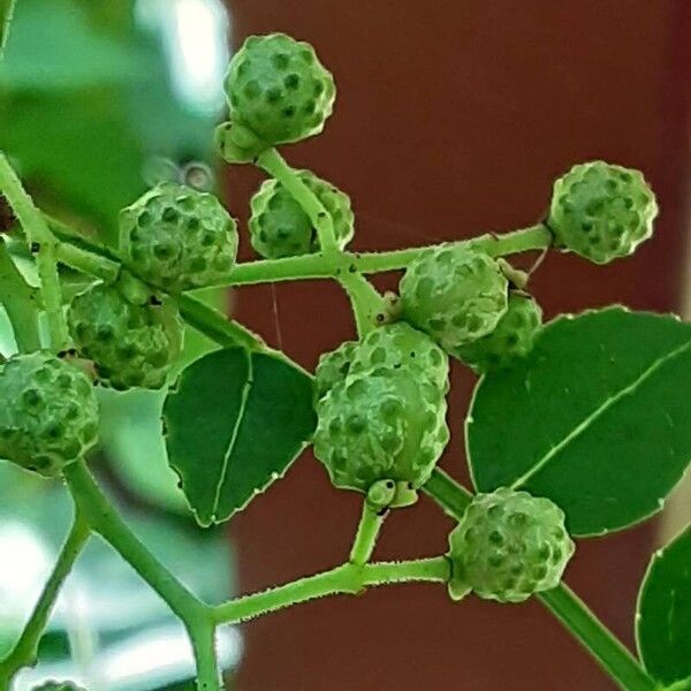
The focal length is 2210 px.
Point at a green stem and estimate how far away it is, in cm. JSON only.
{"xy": [316, 260], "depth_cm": 10.3}
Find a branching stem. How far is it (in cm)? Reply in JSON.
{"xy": [332, 586], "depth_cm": 9.9}
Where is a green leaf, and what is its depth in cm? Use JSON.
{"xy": [235, 428], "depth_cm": 11.2}
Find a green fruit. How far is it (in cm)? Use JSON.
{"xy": [380, 430], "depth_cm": 9.2}
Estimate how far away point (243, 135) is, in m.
0.106
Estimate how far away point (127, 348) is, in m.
0.098
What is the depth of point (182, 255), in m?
0.097
